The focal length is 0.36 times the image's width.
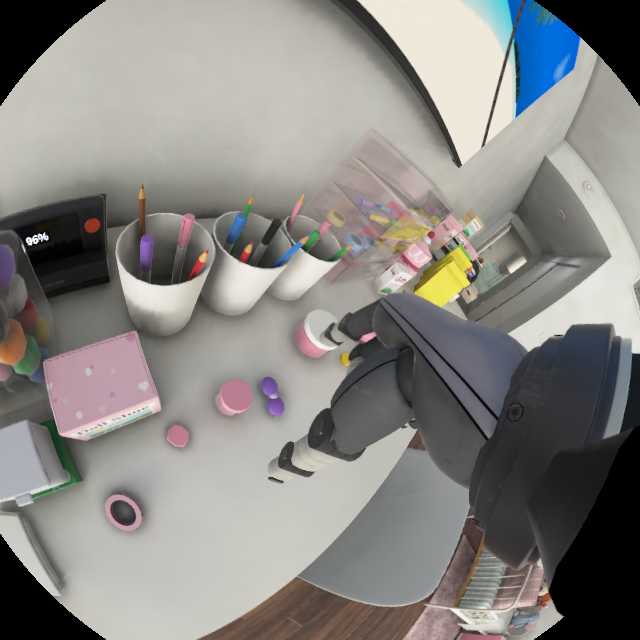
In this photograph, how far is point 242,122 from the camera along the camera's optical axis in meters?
0.265

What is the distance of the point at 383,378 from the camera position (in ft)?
0.241

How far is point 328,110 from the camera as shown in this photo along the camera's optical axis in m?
0.313

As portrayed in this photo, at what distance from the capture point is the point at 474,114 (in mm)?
334

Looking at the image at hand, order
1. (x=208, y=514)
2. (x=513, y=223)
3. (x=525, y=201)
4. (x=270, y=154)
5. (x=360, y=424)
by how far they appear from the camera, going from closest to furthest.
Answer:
(x=360, y=424)
(x=208, y=514)
(x=270, y=154)
(x=525, y=201)
(x=513, y=223)

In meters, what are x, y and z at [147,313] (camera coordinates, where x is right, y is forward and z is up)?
(-0.185, 0.201, 0.007)

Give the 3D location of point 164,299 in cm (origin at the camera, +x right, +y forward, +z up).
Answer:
(-14.9, 18.7, 2.0)

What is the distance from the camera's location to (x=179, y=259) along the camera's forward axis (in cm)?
23.4

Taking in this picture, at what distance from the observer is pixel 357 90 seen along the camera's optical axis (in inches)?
11.16

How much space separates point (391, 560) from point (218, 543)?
0.320 m

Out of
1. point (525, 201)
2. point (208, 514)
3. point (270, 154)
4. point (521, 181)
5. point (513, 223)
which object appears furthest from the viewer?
point (513, 223)

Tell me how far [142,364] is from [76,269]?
17.7 cm

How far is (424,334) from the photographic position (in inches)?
2.82

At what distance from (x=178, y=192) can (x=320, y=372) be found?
410 millimetres

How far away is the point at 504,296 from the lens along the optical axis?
3194mm

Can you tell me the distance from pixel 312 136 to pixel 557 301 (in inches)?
97.66

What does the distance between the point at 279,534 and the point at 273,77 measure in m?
0.637

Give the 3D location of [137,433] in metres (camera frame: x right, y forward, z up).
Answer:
(-0.202, 0.178, -0.126)

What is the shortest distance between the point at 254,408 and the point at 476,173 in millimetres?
1430

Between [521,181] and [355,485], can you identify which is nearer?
[355,485]

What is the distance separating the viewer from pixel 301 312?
16.61 inches

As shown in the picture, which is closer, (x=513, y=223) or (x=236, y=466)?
(x=236, y=466)

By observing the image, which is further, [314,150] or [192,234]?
[314,150]
